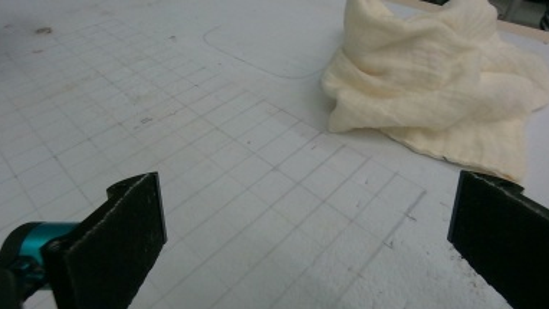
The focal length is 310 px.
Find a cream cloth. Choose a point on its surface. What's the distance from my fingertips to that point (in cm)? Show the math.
Where the fingertips would meet: pixel (297, 190), depth ≈ 11.2 cm
Cream cloth: pixel (426, 79), depth ≈ 20.6 cm
Forward = object depth - fingertip depth = 20.6 - 11.2 = 9.4 cm
Right of the fingertips ≈ 9.3 cm
Down from the fingertips ≈ -6.8 cm
Straight-line distance = sqrt(forward^2 + right^2 + down^2) = sqrt(9.4^2 + 9.3^2 + (-6.8)^2) = 14.9 cm
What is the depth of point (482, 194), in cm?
8.2
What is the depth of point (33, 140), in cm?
22.2
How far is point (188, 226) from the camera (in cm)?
16.9
